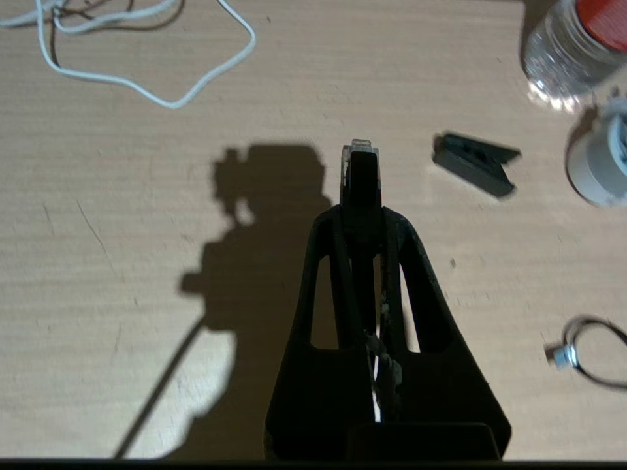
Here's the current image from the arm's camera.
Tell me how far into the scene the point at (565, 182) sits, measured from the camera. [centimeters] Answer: 30.8 centimeters
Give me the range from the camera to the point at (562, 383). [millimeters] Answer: 273 millimeters
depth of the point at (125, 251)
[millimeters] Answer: 279 millimeters
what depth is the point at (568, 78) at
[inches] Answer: 11.9 inches
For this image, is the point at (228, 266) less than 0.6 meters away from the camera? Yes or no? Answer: yes
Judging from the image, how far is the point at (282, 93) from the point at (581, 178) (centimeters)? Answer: 22.7 centimeters
